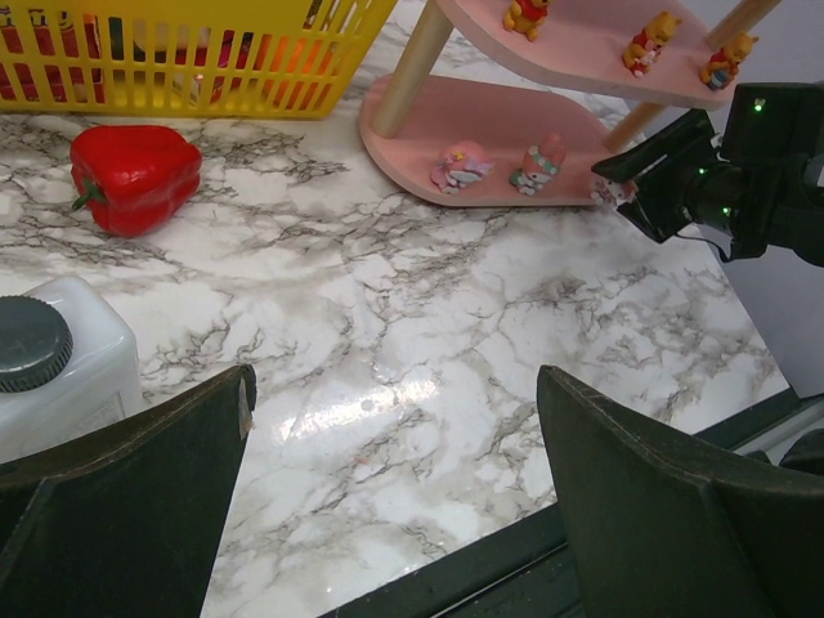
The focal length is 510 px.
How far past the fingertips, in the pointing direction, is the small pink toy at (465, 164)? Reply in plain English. In the gripper's forward direction, the gap from the tips to the small pink toy at (465, 164) measures 34.2 cm.
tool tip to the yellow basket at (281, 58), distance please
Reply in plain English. Distance from the claw tips to the yellow basket is estimated at 38.7 cm.
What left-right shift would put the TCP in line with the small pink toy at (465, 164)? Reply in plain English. The lateral offset of the small pink toy at (465, 164) from the gripper fingertips is 5.5 cm to the right.
